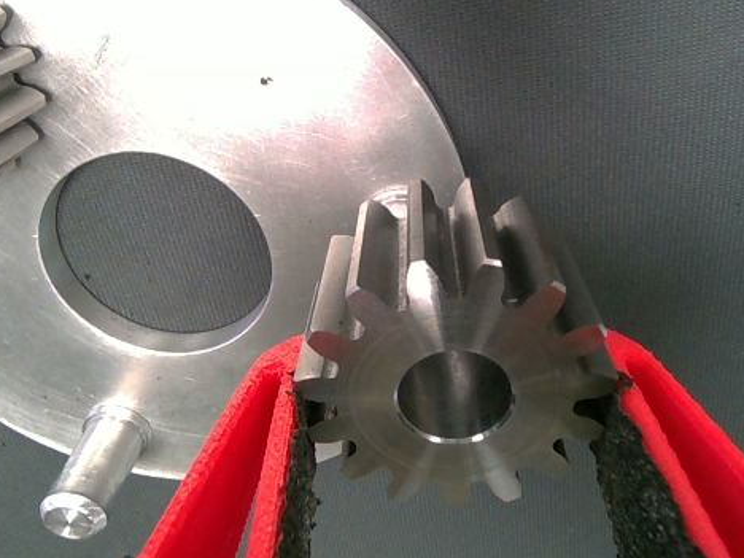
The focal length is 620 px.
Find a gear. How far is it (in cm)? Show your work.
Pixel: (445, 374)
Edges: (357, 225), (519, 480)
Size in the image = √((519 - 357)² + (480 - 225)²) = 302 px
True size ≈ 4.3 cm
Distance from the camera = focal length · true size / size in the image = 620 · 4.3 / 302 = 8.8 cm
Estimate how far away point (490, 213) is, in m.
0.087
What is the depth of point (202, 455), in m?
0.071
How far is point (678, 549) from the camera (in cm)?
6.4
